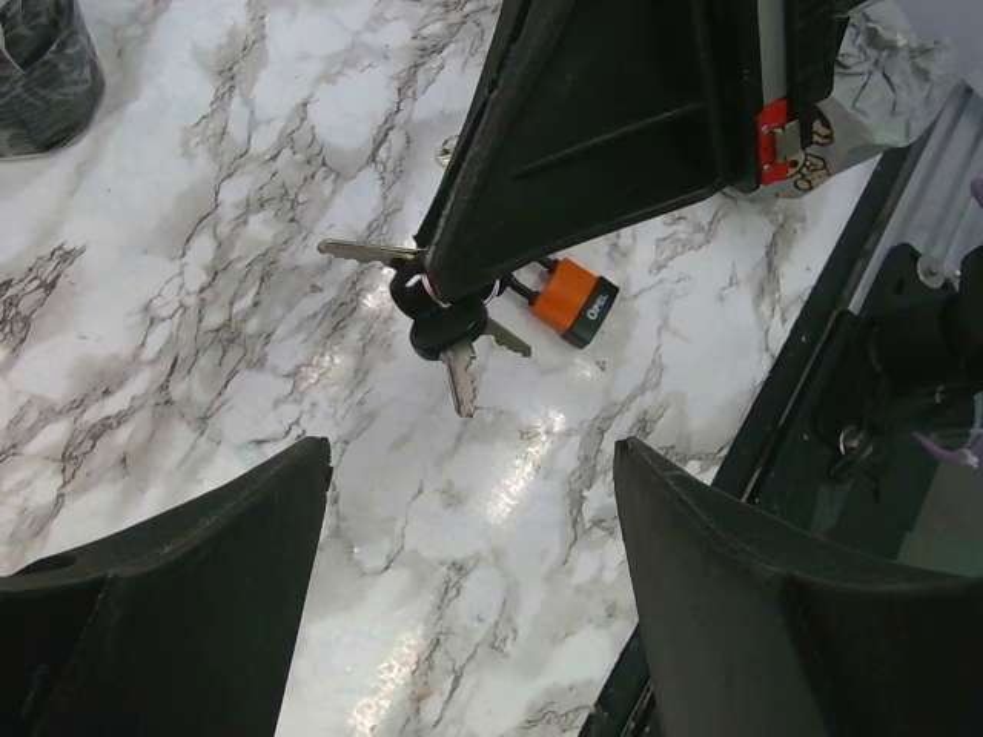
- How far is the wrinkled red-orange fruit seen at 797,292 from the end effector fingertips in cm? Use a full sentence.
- I'd need a view that shows the wrinkled red-orange fruit, and this one doesn't.
- Tell me the sideways distance I'd have to cover to line up with the key seen at 450,343. I need it in cm. Tell me briefly.
- Roughly 0.5 cm left.
